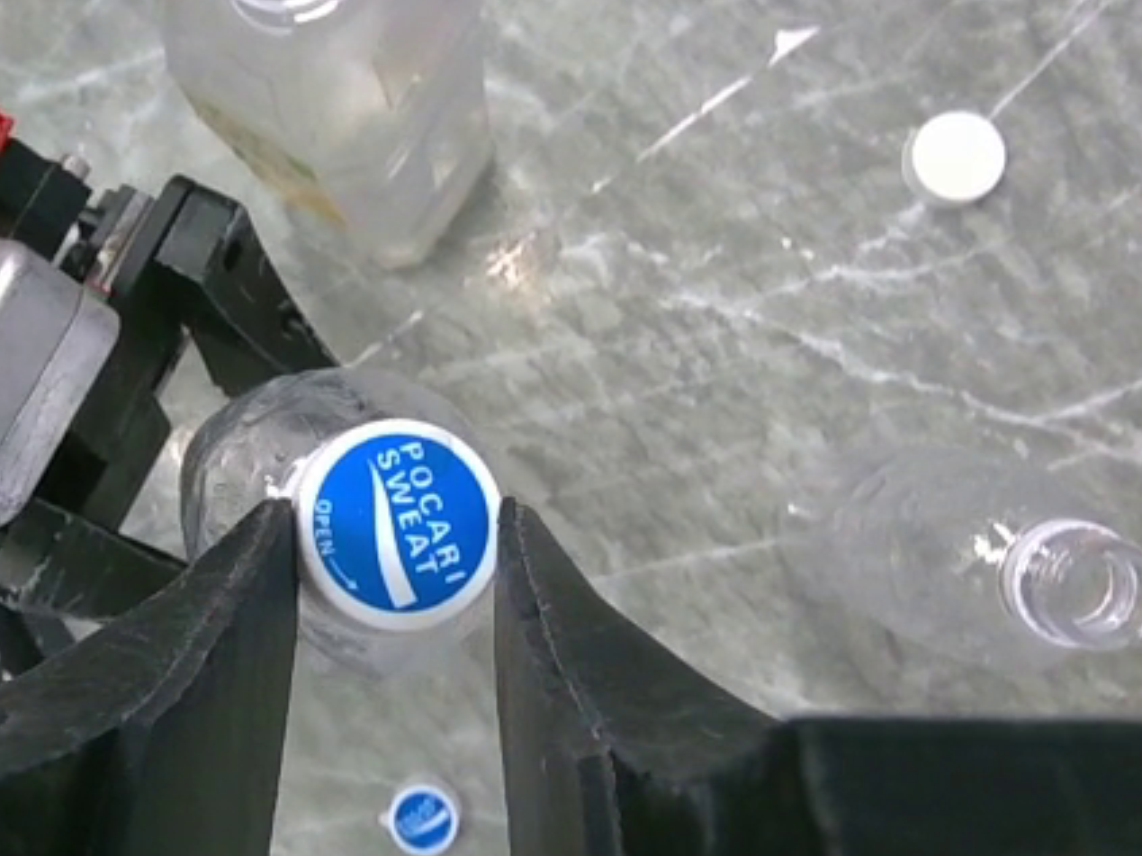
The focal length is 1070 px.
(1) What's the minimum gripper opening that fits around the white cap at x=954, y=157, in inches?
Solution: It measures about 1.6 in.
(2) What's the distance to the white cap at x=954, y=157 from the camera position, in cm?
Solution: 44.9 cm, roughly.
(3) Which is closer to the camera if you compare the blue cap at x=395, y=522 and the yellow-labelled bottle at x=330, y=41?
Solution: It looks like the blue cap is nearer.
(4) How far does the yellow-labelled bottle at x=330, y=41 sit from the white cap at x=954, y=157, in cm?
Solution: Best guess: 30.0 cm.
